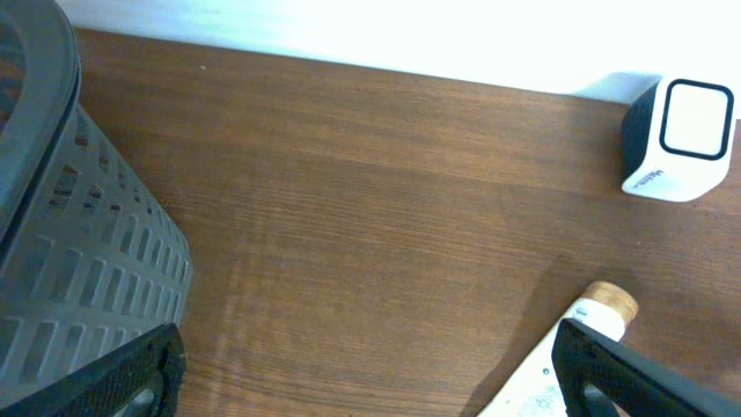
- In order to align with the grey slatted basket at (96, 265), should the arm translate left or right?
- Should be left.
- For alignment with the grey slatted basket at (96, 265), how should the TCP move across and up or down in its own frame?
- Shift 16.3 centimeters to the left and 5.6 centimeters down.
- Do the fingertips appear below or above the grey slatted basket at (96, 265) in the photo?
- The fingertips appear below the grey slatted basket at (96, 265) in the photo.
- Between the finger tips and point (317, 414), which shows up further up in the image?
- In the image, the finger tips appear further up.
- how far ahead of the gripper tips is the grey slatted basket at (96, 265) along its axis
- The grey slatted basket at (96, 265): 11.4 centimeters.
